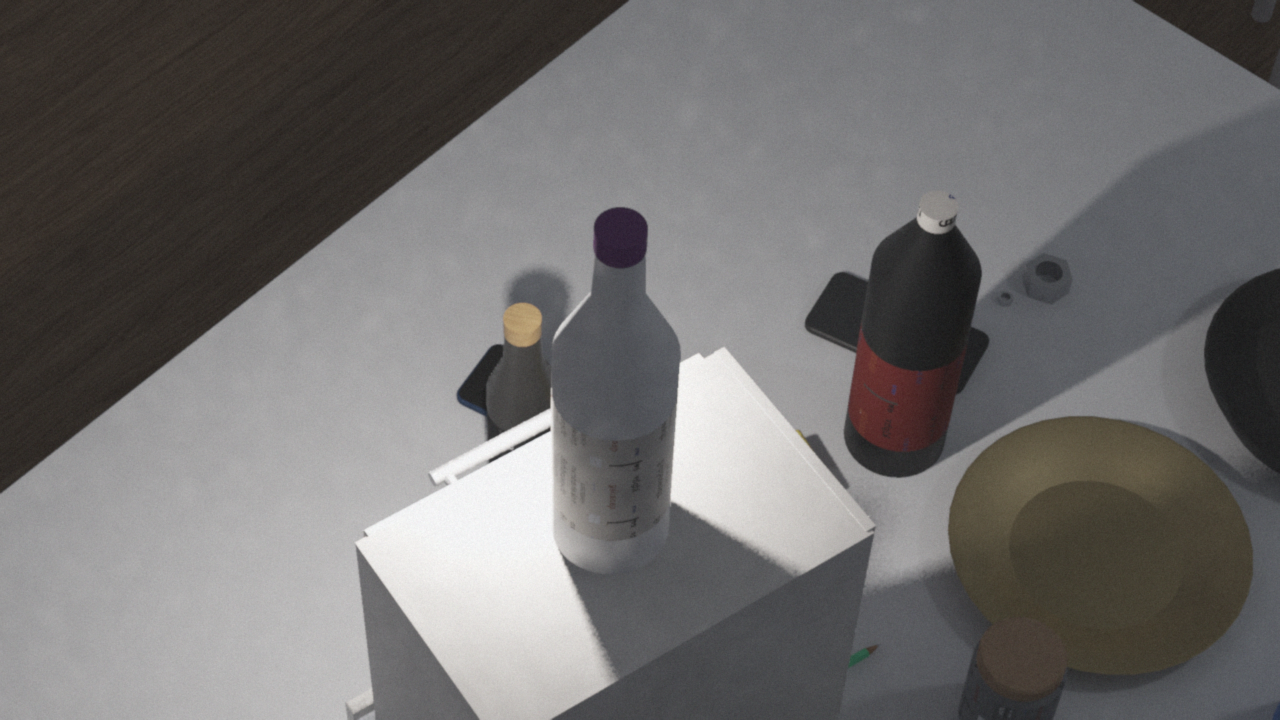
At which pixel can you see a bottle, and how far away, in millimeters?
(614, 410), 1460 millimeters

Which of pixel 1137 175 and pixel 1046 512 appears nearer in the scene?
pixel 1046 512

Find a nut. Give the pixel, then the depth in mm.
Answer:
(1049,269), 2292 mm

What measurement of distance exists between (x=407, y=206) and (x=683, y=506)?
76.6 centimetres

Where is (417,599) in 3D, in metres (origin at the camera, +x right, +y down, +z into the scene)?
(-0.140, 0.151, 1.590)

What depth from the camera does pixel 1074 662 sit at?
80.12 inches

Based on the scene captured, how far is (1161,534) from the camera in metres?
2.132

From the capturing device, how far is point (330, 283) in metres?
2.269

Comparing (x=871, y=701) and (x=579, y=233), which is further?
(x=579, y=233)

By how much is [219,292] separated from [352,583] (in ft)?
4.053

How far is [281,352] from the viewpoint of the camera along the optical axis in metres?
2.222

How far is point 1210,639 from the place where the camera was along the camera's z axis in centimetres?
205.0

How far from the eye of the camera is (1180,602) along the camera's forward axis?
2090 mm

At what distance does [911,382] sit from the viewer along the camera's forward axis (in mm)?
2051

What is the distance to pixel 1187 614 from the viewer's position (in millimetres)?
2079

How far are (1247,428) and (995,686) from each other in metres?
0.417

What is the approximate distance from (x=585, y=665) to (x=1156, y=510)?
75.1 centimetres

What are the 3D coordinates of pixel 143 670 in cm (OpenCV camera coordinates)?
(-39.9, 25.0, 203.1)

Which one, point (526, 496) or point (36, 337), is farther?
point (36, 337)
